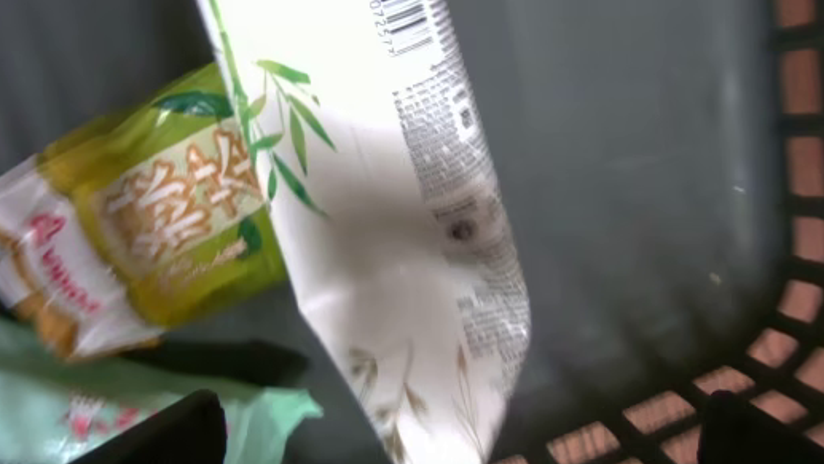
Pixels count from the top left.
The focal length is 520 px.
1. With the camera's rightward direction counted as positive, is the sideways correction the gripper needs to line up with the teal packet seen at (31, 408) negative or positive?
Negative.
2. If a curtain were drawn across the photo starting from the left edge, would the teal packet seen at (31, 408) be hidden before the centre is?
Yes.
